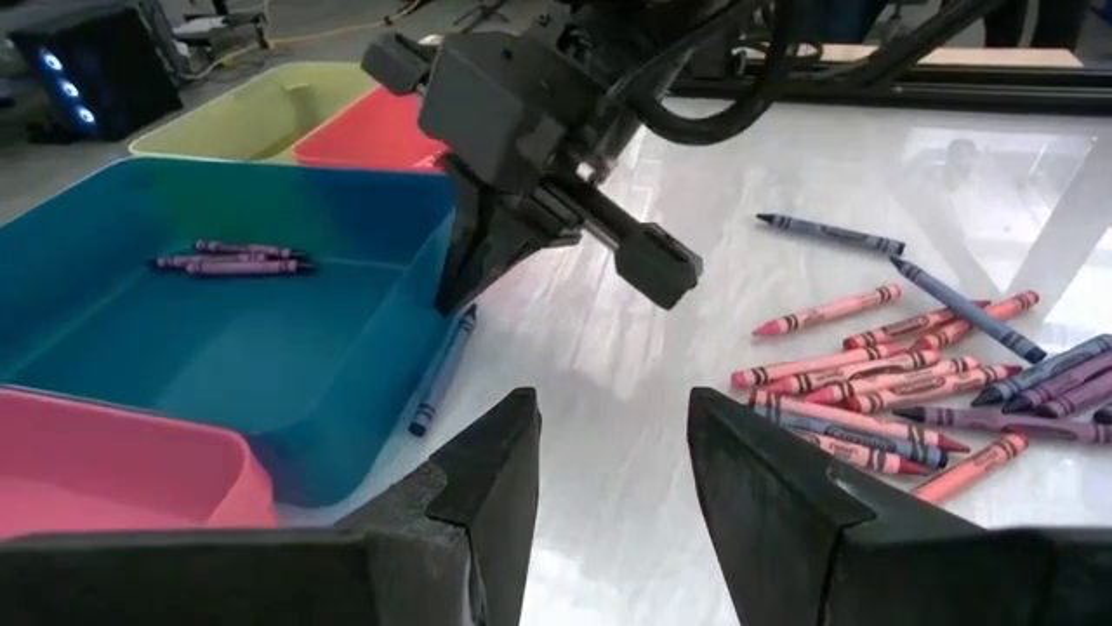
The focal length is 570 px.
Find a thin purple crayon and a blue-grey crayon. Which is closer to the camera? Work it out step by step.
Thin purple crayon: pixel (963, 418), depth ≈ 25.1 cm
Blue-grey crayon: pixel (928, 284), depth ≈ 31.5 cm
Comparison: 25.1 < 31.5
Closer: thin purple crayon
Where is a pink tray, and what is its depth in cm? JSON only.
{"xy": [110, 468], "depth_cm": 23.4}
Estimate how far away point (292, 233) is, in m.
0.393
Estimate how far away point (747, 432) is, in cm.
8.3
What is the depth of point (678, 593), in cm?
21.8
